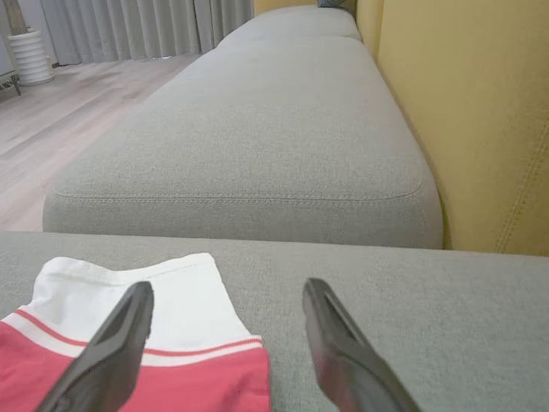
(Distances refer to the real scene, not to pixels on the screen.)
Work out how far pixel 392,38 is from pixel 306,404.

roughly 104.5 centimeters

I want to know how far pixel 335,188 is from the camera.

roughly 46.8 centimeters

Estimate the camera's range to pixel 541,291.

roughly 25.7 centimeters

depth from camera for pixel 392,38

roughly 104.3 centimeters

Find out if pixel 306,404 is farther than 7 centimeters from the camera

yes

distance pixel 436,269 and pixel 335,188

roughly 20.3 centimeters

